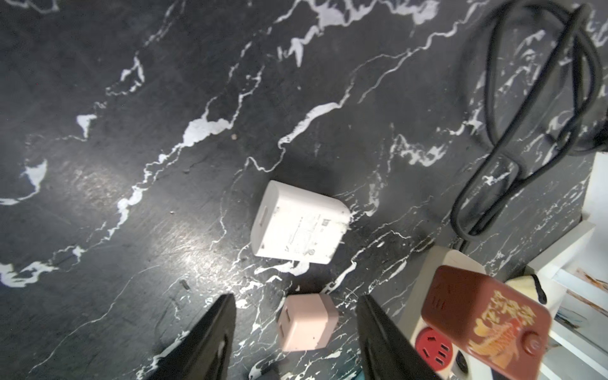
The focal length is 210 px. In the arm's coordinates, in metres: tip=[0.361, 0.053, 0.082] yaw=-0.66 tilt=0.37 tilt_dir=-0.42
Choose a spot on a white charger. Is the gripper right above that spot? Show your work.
White charger: at (300, 224)
Where the gripper would land: (271, 243)
Gap right in the image ≈ 0.020 m
Gap up in the image ≈ 0.009 m
Image right, in the arm's axes = (cos(yaw), sin(yaw)) = (cos(-0.66), sin(-0.66)) = (0.790, -0.613)
Image up, in the arm's axes = (-sin(yaw), cos(yaw)) = (0.613, 0.790)
Move = gap right * image right + gap up * image up = 0.020 * (0.790, -0.613) + 0.009 * (0.613, 0.790) = (0.021, -0.005) m
Goal = tip + move = (0.361, 0.053) + (0.021, -0.005) = (0.382, 0.048) m
Length of the move = sqrt(0.021^2 + (-0.005)^2) = 0.022 m
Lined up (within 0.02 m)? 0.022 >= 0.02, so no
